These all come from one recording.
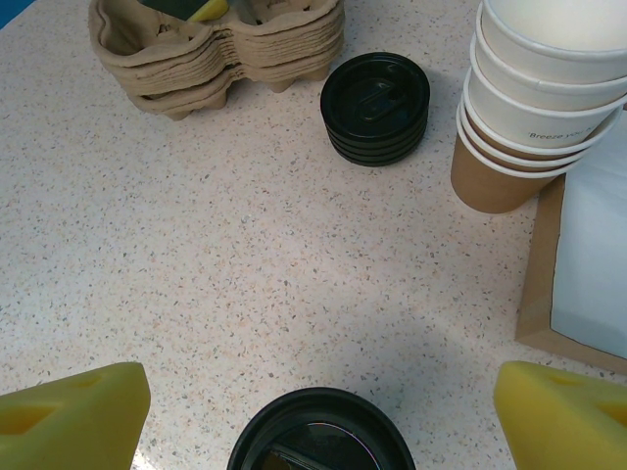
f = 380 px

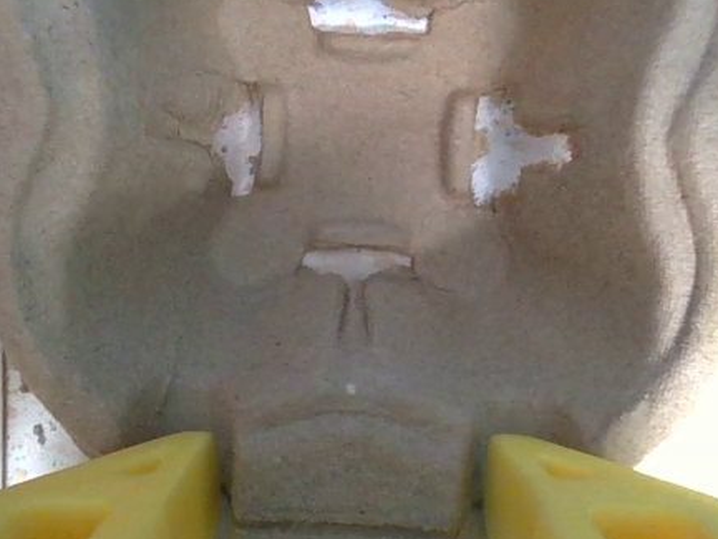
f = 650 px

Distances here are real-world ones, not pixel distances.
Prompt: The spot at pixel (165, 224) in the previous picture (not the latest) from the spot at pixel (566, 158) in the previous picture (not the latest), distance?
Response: roughly 320 mm

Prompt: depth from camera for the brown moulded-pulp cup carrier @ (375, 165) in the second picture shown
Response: roughly 122 mm

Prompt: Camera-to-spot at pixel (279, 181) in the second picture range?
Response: roughly 122 mm

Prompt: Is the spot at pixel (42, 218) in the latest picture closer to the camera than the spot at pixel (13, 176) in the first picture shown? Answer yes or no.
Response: yes

